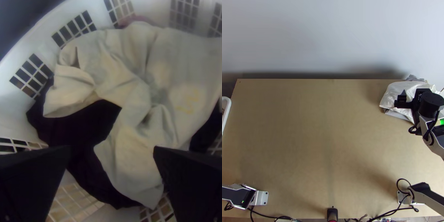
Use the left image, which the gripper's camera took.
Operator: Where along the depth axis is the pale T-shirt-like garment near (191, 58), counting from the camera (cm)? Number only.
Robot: 21.4
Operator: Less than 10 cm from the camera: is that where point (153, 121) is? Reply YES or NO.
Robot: NO
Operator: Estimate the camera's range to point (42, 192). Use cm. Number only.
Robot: 6.4
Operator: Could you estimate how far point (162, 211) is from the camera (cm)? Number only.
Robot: 17.5
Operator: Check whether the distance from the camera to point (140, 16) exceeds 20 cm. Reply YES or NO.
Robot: YES
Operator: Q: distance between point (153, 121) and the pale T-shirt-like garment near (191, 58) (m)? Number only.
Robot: 0.143
